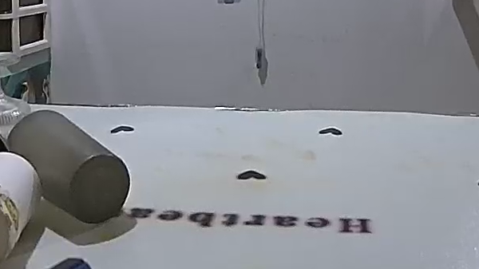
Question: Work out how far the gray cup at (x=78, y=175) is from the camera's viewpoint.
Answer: 44.0 centimetres.

